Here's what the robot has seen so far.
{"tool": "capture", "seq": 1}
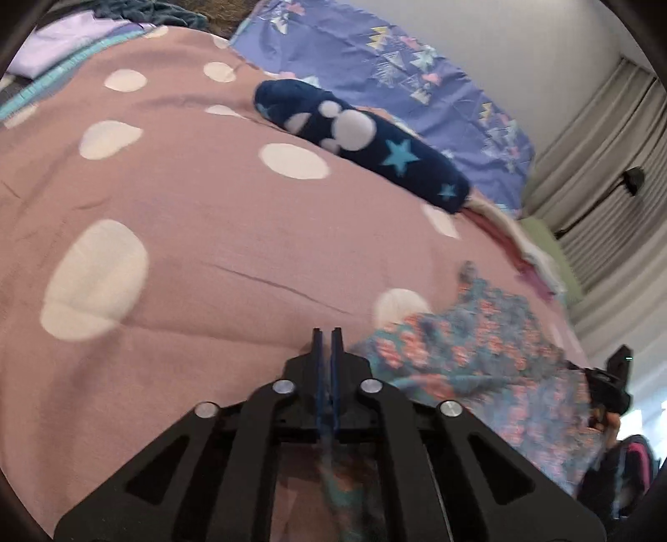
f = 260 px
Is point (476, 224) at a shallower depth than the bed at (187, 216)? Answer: no
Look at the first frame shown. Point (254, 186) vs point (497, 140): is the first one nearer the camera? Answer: yes
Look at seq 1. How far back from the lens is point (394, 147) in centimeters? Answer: Around 33 cm.
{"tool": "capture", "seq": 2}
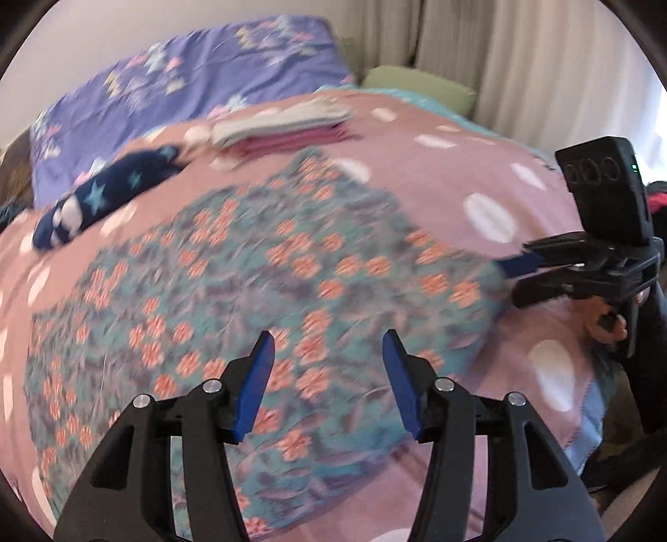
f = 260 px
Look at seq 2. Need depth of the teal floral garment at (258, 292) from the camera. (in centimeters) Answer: Somewhere near 20 cm.
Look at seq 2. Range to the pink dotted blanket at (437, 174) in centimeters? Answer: The camera is 30 cm from the pink dotted blanket at (437, 174).
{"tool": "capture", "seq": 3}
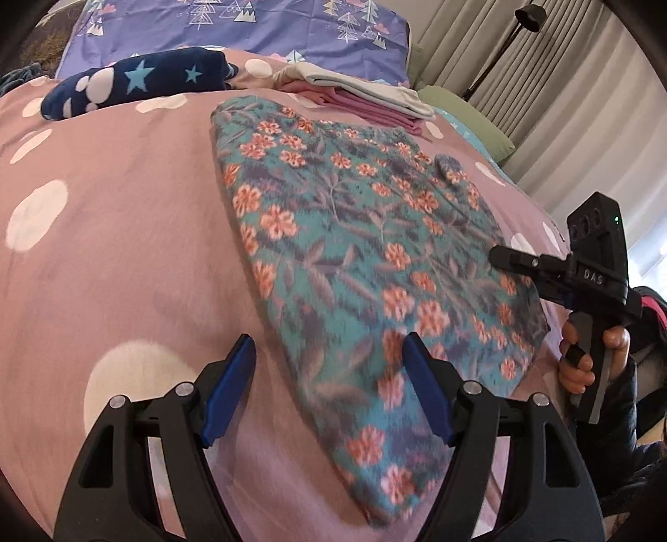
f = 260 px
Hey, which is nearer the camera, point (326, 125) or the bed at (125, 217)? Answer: The bed at (125, 217) is closer to the camera.
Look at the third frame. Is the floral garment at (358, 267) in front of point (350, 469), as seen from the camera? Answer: no
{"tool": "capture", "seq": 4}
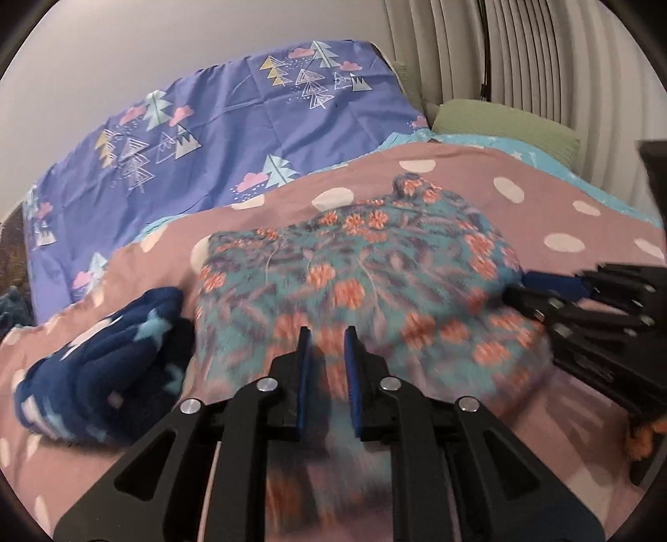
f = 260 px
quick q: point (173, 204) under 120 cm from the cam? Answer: yes
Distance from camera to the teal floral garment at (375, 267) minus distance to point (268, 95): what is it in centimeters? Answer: -49 cm, approximately.
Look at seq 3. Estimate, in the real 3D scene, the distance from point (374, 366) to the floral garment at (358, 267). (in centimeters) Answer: Approximately 5 cm.
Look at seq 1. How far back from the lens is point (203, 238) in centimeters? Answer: That's 13 cm.
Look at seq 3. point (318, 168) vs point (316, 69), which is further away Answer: Point (316, 69) is farther.
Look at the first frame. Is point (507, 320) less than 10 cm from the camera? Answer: no
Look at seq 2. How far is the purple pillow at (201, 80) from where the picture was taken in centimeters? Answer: Somewhere near 70 cm.
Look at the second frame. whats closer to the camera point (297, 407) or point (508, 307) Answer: That's point (297, 407).
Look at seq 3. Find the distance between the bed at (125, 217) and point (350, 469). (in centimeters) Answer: 18 cm or so.
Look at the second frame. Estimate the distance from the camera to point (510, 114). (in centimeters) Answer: About 72 cm from the camera.
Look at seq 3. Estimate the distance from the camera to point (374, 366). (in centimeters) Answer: It's about 10 cm away.
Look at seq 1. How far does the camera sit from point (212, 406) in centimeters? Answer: I'd estimate 7 cm.
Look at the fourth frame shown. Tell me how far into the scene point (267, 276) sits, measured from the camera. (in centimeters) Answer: Close to 16 cm.
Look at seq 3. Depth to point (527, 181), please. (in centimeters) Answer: Around 86 cm.
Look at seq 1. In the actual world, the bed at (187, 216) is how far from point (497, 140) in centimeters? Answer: I get 130 cm.
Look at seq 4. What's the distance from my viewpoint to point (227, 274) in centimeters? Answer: Roughly 17 cm from the viewpoint.
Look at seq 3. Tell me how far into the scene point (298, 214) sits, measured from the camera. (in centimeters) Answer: Roughly 13 cm from the viewpoint.
